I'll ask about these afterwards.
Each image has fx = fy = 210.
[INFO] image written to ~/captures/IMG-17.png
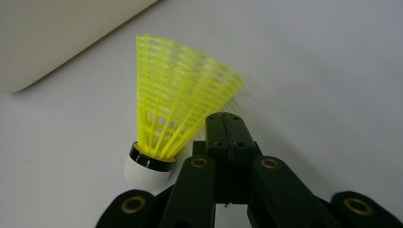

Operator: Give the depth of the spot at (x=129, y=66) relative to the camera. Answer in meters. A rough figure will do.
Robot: The spot at (x=129, y=66) sits about 0.17 metres away.
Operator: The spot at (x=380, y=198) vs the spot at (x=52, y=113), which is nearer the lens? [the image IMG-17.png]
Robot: Should be the spot at (x=380, y=198).
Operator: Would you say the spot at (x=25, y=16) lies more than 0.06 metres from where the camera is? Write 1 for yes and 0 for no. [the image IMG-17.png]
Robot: 1
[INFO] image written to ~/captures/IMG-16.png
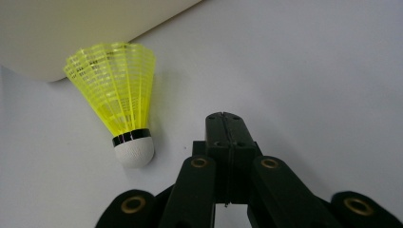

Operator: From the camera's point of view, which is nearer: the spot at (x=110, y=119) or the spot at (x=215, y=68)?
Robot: The spot at (x=110, y=119) is the nearer one.
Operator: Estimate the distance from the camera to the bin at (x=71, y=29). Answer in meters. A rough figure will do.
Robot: 0.16 metres, roughly.
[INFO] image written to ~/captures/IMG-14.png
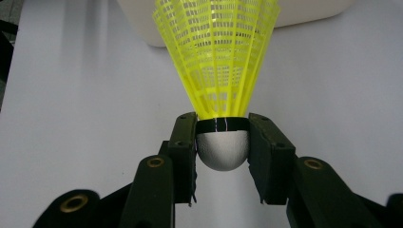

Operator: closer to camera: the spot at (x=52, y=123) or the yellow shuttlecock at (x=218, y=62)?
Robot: The yellow shuttlecock at (x=218, y=62) is closer.
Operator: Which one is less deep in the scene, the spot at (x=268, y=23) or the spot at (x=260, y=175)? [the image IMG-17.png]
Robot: Pretty sure it's the spot at (x=260, y=175).
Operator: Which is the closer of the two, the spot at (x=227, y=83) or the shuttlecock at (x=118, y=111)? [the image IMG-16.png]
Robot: That would be the shuttlecock at (x=118, y=111).
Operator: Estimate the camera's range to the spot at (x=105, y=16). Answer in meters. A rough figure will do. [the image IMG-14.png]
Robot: 0.26 metres.
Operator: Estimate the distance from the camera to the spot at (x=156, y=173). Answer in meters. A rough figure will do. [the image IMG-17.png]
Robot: Maybe 0.10 metres.
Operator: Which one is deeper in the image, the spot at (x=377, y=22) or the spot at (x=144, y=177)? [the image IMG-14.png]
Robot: Looks like the spot at (x=377, y=22).
